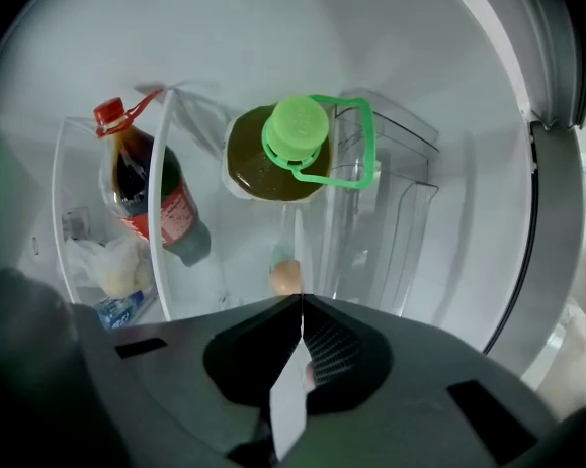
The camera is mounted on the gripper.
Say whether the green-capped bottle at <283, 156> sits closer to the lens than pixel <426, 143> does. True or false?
True
